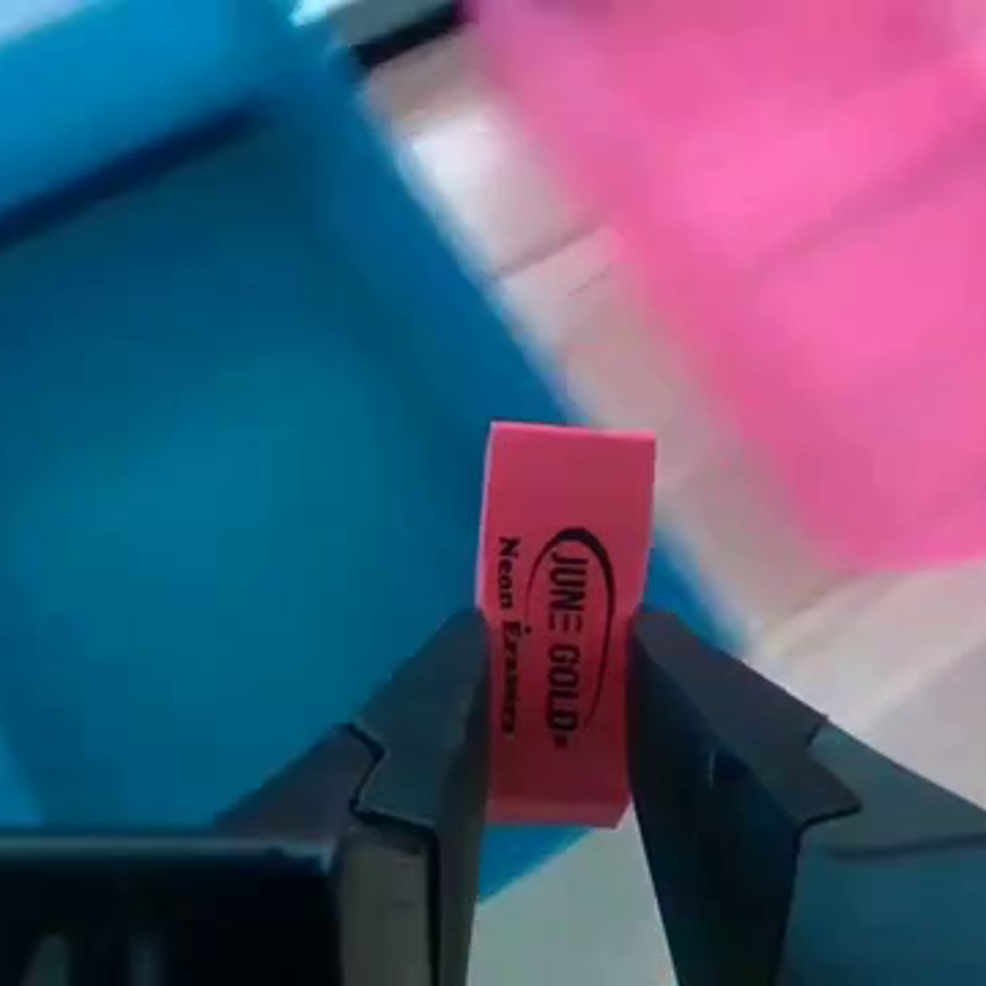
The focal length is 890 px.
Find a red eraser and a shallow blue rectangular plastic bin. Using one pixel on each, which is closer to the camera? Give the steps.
Red eraser: at (568, 524), depth ≈ 11.0 cm
Shallow blue rectangular plastic bin: at (91, 368), depth ≈ 28.6 cm
Depths: 11.0 < 28.6
Closer: red eraser
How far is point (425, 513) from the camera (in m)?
0.276
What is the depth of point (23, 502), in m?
0.273
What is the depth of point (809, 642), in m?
0.270
